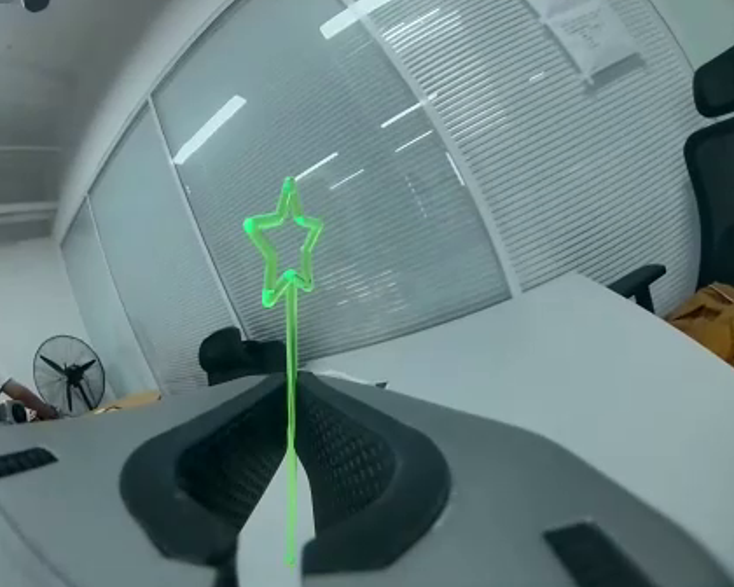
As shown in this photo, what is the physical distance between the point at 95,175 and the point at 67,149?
30.54 inches

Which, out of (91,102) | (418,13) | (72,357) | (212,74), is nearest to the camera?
(418,13)

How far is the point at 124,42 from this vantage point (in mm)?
753

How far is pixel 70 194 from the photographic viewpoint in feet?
4.122

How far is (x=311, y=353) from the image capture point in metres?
1.083

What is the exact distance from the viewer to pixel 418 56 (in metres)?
0.678

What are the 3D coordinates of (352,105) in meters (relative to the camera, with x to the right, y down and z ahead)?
(-0.019, -0.632, 0.768)

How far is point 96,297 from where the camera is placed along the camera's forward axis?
4.875 ft

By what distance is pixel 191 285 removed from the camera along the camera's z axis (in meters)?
1.153

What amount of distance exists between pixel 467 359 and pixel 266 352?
68.2 cm

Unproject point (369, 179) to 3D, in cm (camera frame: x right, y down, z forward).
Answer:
(2.1, -37.6, 83.6)

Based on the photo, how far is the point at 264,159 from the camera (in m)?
0.882

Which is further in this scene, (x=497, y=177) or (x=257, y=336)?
(x=257, y=336)

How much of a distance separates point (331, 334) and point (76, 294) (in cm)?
270.7

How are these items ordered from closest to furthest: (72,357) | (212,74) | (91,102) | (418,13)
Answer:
1. (418,13)
2. (212,74)
3. (91,102)
4. (72,357)

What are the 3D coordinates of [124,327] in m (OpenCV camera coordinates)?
(-1.746, 0.341, 1.451)

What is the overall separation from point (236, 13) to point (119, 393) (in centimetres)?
315.5

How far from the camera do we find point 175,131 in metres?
0.915

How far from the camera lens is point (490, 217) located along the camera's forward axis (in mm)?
797

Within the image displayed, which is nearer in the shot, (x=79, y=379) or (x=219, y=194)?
(x=219, y=194)

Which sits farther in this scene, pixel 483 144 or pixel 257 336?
pixel 257 336

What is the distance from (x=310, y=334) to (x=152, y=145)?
131.2cm

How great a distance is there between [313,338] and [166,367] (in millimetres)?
1179
